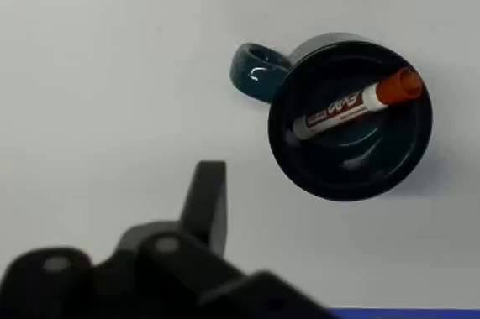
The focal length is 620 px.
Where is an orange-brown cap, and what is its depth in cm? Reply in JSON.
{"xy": [400, 86], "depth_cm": 36.1}
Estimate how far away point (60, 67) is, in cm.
47.1
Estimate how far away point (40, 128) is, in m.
0.483
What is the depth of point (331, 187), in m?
0.375
